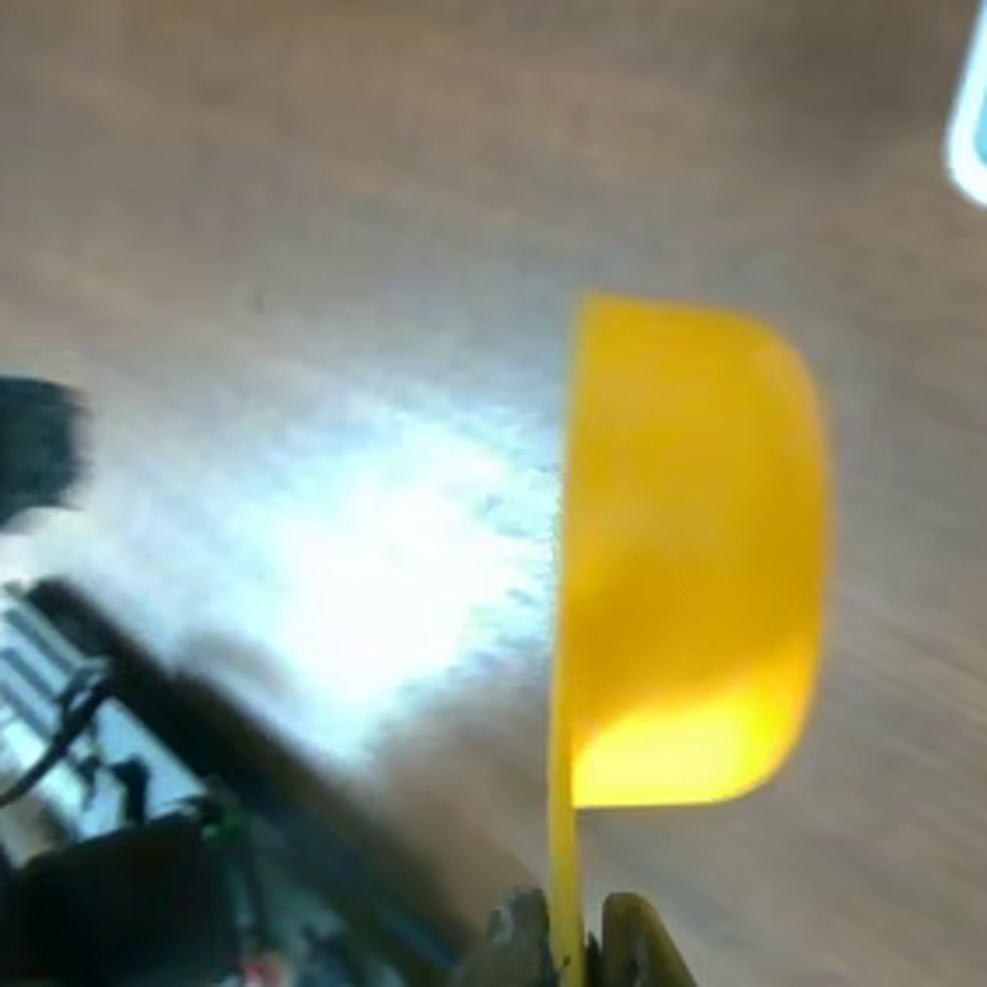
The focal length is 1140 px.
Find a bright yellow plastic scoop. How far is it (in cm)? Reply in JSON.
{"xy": [694, 526], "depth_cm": 11.8}
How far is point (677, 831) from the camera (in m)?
0.31
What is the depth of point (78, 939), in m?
0.34
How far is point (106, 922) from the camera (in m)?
0.35
